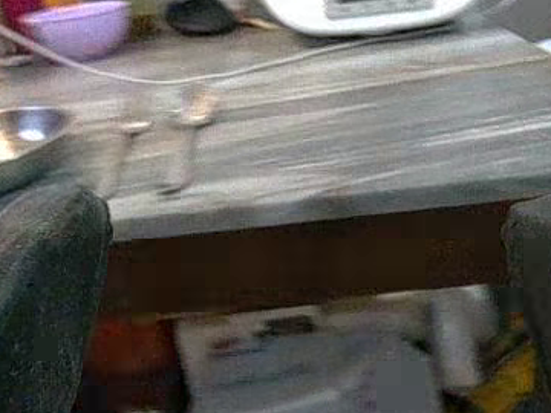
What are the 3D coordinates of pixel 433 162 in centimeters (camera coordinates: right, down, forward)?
(9.7, -2.7, 37.8)

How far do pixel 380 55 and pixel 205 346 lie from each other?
1.759 ft

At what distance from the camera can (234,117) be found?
51.2 cm

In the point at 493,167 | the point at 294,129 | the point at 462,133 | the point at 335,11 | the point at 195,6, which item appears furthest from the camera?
the point at 195,6

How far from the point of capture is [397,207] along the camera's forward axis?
0.36m

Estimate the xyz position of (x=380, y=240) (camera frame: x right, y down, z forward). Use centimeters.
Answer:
(6.5, 2.1, 38.3)

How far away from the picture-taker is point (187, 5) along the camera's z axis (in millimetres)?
876

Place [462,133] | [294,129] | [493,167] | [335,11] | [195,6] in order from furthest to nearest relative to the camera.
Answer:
1. [195,6]
2. [335,11]
3. [294,129]
4. [462,133]
5. [493,167]

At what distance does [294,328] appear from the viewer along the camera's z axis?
95.1cm

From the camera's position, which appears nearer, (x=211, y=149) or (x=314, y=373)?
(x=211, y=149)

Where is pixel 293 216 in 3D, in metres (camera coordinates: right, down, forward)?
(0.011, 0.006, 0.369)

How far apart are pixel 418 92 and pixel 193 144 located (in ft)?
0.62

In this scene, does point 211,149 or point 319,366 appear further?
point 319,366

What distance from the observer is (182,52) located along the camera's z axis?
0.80m

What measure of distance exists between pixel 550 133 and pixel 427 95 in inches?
5.00

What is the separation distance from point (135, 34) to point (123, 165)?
55.5 cm

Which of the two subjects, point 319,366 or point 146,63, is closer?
point 146,63

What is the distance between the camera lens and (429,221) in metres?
0.37

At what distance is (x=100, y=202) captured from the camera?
0.324 ft

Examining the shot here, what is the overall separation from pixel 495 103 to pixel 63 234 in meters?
0.43

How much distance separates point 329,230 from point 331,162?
4.8 centimetres

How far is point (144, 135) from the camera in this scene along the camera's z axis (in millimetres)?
497

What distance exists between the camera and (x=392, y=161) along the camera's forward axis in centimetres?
38.8
